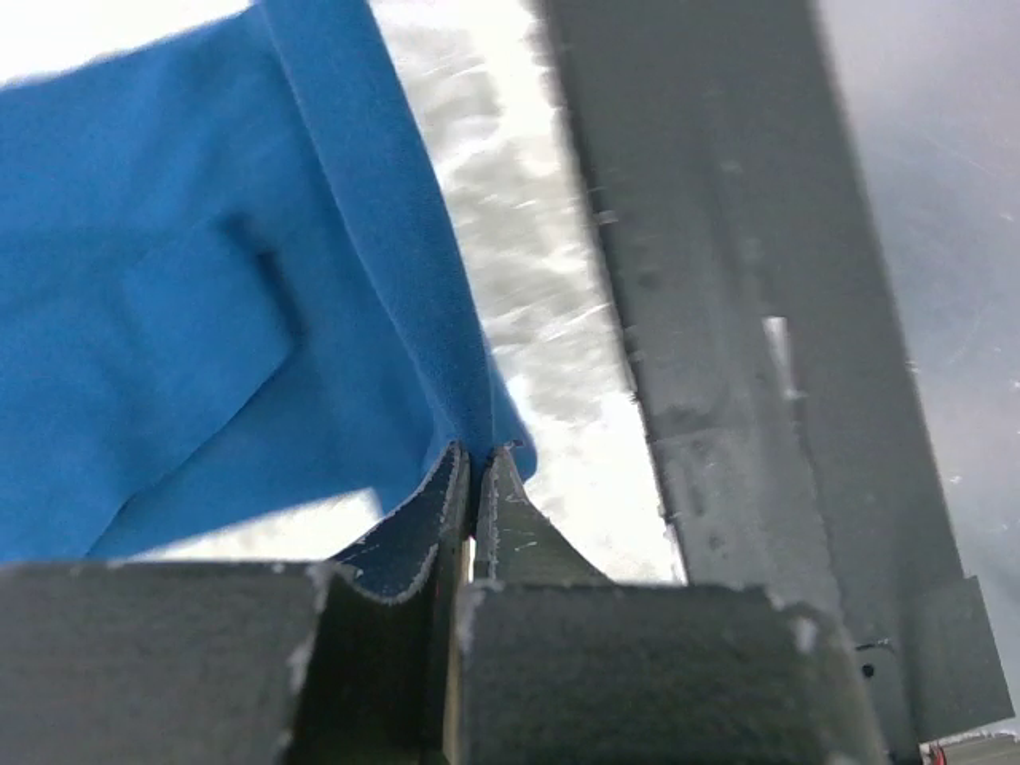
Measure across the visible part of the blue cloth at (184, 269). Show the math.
True size ~ 21.4 cm
Edges: (112, 59), (268, 510)
Size in the image = sqrt((268 - 112)**2 + (510 - 59)**2) = 477 px
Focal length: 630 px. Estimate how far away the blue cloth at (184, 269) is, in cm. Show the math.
Depth = focal length * true size / size in the image = 630 * 21.4 / 477 = 28.3 cm
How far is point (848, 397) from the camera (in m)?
0.28
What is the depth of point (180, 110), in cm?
27.2
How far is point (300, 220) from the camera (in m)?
0.28
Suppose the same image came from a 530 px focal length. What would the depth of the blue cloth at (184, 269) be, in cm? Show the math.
Depth = focal length * true size / size in the image = 530 * 21.4 / 477 = 23.8 cm
